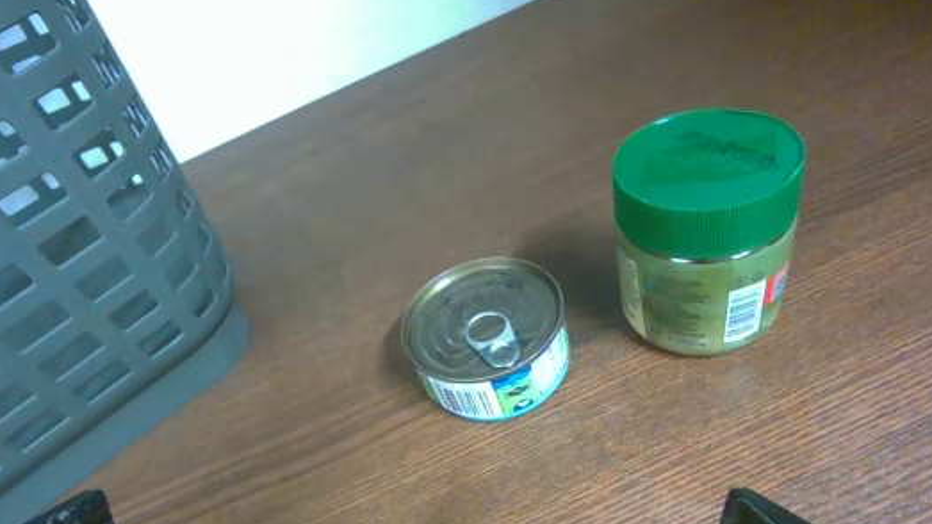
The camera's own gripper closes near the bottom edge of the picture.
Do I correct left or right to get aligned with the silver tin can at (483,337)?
right

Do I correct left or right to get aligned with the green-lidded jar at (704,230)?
right

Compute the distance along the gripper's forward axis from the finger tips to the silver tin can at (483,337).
around 0.161 meters

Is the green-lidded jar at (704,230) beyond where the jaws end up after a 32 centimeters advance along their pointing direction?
no

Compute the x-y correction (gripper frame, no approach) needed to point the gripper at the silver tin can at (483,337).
right: 0.027 meters, then down: 0.050 meters

